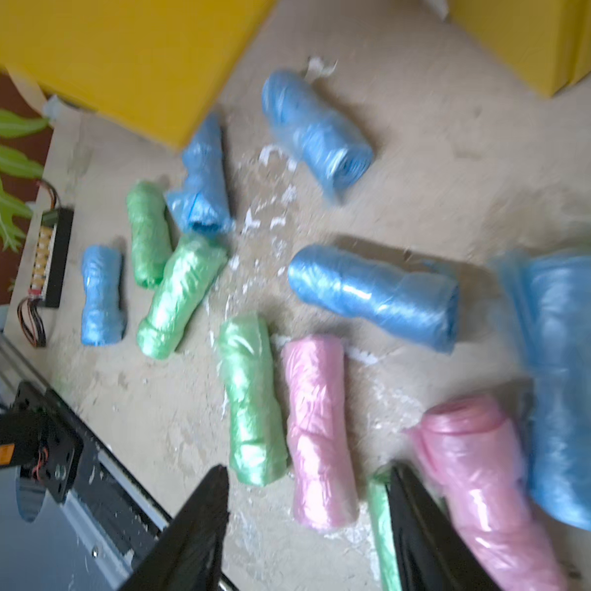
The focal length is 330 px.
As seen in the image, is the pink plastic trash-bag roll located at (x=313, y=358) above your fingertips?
Yep.
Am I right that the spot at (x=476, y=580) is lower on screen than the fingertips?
Yep.
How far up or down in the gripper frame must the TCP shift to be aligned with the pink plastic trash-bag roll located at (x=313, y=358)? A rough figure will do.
Down by 3 cm.
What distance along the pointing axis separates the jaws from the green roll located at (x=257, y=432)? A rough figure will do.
10 cm.
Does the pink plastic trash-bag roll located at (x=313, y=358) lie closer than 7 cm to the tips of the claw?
Nope.
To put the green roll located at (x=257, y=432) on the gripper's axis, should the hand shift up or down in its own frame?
Down.
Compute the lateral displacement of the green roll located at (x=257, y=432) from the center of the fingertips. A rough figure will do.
Left by 3 cm.
